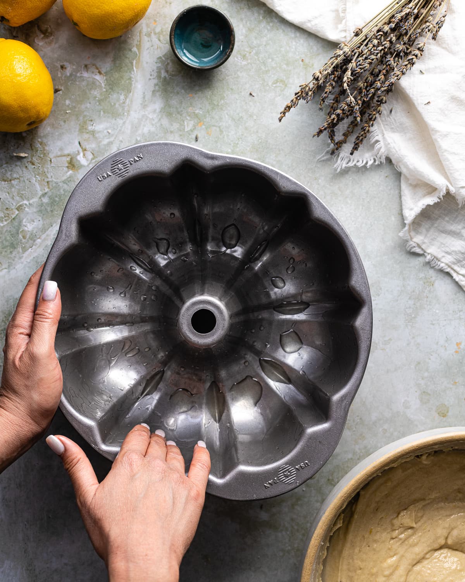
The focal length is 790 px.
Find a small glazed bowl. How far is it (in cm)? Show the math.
Pixel: (202, 37)
Opposite edges: (175, 17), (229, 57)
Apparent size = √((229 − 175)² + (57 − 17)²) = 67 px
Actual size ≈ 5.0 cm
Depth = focal length × actual size / apparent size = 790 × 5.0 / 67 = 59.0 cm
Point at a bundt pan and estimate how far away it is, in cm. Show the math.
Pixel: (208, 314)
Opposite edges: (97, 165), (324, 462)
Apparent size = √((324 − 97)² + (462 − 165)²) = 374 px
Actual size ≈ 27.2 cm
Depth = focal length × actual size / apparent size = 790 × 27.2 / 374 = 57.5 cm
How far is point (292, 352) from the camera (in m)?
0.585
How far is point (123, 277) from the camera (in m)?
0.584
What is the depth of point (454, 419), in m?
0.615
